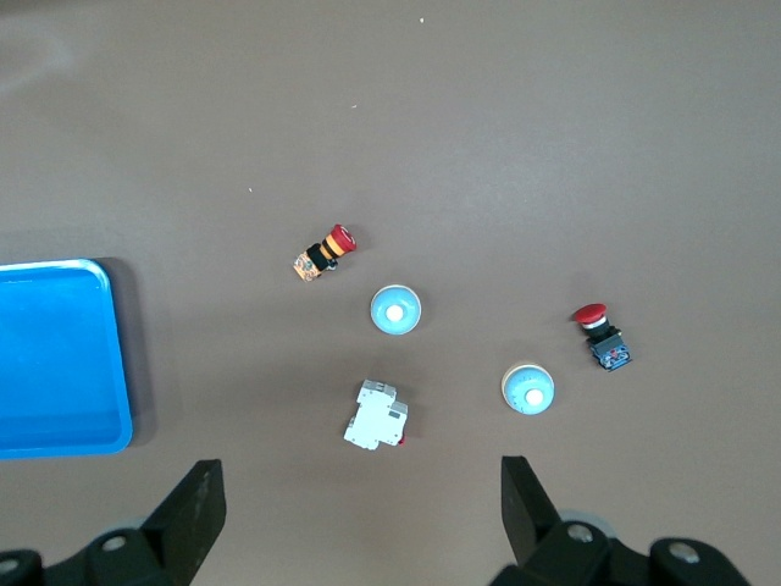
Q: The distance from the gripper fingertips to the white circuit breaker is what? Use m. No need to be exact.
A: 0.44 m, roughly.
